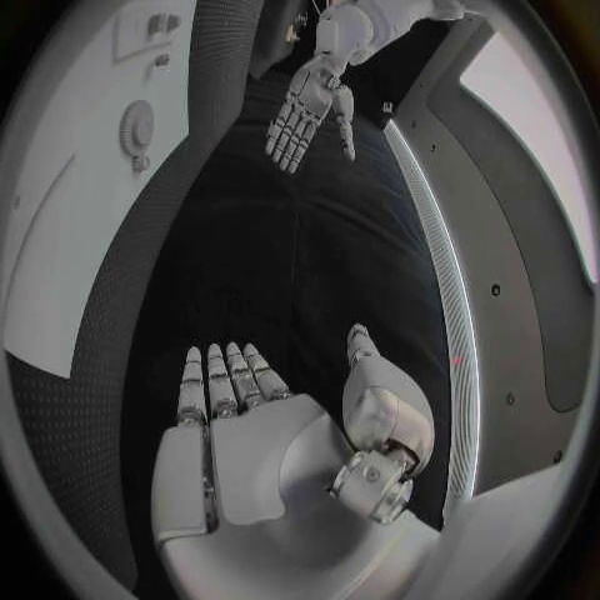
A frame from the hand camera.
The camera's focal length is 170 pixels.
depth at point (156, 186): 207 millimetres
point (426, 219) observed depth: 1227 millimetres
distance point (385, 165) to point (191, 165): 1814 millimetres
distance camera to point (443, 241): 1055 millimetres
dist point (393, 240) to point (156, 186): 1223 millimetres
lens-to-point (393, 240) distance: 1010 millimetres
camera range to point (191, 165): 308 millimetres
